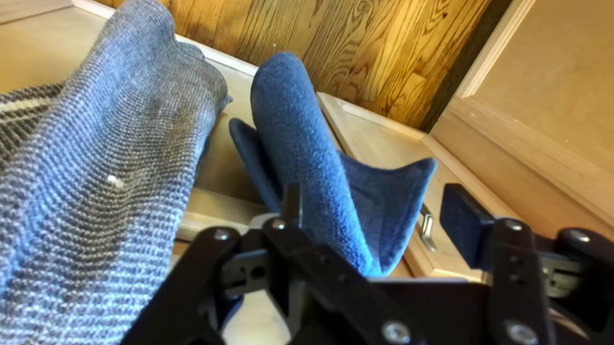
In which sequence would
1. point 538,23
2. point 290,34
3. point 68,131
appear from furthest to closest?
point 290,34 → point 538,23 → point 68,131

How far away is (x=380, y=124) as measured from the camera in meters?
0.807

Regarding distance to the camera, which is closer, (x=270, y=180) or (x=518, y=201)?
(x=270, y=180)

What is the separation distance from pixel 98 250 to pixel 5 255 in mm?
31

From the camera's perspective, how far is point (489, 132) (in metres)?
0.751

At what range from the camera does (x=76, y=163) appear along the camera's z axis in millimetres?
171

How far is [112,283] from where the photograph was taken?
14.6 centimetres

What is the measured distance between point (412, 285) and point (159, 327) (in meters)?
0.063

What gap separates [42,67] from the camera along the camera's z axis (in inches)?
14.26

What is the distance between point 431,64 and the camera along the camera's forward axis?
97.1 cm

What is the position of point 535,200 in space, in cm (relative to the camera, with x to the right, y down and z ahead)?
(39.5, 4.6, 61.5)

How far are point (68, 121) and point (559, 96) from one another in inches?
28.69

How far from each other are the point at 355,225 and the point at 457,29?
921mm

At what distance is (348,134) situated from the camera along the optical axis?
0.617 m

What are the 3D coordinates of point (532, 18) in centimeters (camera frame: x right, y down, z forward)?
(46.0, -31.9, 72.5)

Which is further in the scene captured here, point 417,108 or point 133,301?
point 417,108

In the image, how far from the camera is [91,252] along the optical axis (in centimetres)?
15.1
